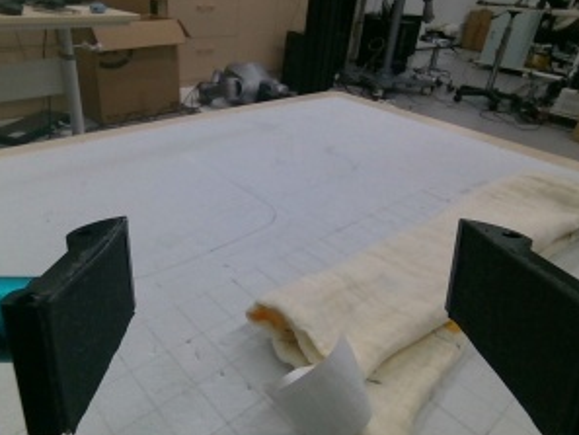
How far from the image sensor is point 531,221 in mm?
309

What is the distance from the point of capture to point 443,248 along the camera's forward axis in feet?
0.892

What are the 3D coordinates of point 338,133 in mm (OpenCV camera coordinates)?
(56, -99, 507)

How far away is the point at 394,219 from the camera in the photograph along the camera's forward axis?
34.1cm

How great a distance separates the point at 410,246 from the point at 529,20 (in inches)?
177.33

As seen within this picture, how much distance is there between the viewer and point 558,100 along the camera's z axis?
9.854 feet

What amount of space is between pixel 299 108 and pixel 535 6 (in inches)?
161.87

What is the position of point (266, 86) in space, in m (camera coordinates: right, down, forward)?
(-0.146, -0.788, 2.559)

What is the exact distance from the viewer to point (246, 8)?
3048 mm

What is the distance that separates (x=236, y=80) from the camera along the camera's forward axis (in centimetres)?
254.1

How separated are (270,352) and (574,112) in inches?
133.62

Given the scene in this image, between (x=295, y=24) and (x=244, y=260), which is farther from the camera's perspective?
(x=295, y=24)

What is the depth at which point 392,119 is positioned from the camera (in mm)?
583

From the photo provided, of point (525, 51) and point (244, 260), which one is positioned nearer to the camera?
point (244, 260)

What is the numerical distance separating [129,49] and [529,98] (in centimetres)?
284.2

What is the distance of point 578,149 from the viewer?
2.718 m

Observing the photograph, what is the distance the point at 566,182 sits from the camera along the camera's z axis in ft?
1.177

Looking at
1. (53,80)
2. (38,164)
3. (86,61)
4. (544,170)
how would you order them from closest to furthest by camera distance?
(38,164), (544,170), (53,80), (86,61)

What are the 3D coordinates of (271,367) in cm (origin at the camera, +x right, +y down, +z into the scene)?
(-0.9, 7.1, 20.0)

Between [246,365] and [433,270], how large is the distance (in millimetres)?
121

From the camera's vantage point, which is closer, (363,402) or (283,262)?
(363,402)

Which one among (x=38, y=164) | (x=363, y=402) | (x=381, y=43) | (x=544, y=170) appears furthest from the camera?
(x=381, y=43)

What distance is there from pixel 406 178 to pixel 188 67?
9.213 feet
